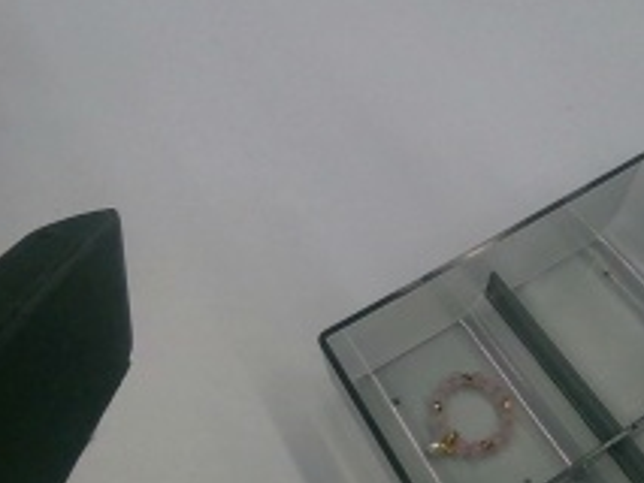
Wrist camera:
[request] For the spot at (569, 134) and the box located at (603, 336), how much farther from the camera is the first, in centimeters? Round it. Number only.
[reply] 5
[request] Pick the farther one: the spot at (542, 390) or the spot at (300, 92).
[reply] spot at (300, 92)
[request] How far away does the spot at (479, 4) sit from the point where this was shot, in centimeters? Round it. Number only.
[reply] 32
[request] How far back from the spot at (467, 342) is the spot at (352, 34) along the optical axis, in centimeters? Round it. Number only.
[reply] 9
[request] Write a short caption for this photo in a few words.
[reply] Pink beaded loop in a clear divided tray
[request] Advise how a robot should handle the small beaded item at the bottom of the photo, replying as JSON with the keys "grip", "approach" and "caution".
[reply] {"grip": "gentle pinch on the beads", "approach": "from above, through the open top of the compartment", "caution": "avoid hitting the clear walls and divider, and don't pull hard on the beads"}
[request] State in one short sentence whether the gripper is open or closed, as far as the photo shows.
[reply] Only one dark finger is clearly in view, so I can't tell for sure whether the gripper is open or closed.
